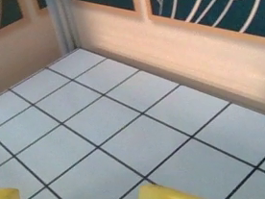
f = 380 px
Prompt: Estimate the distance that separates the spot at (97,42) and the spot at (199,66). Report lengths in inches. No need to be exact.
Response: Around 11 inches.

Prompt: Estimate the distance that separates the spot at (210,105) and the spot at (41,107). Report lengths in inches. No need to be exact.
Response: Around 12 inches.

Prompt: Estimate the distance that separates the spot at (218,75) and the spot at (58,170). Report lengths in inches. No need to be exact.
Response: Around 12 inches.

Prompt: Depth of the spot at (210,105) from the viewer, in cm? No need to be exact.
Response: That's 64 centimetres.

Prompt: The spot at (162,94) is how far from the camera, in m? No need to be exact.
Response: Roughly 0.68 metres.

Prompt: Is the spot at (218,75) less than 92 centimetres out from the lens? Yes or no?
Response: Yes.

